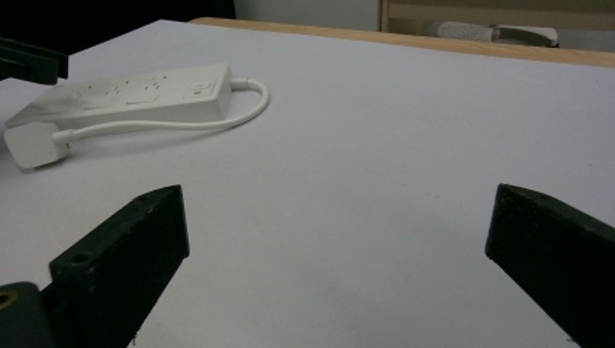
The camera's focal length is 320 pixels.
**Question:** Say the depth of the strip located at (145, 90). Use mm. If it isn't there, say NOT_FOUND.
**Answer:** 321 millimetres

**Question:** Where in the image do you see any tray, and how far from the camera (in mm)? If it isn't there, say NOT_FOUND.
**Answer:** NOT_FOUND

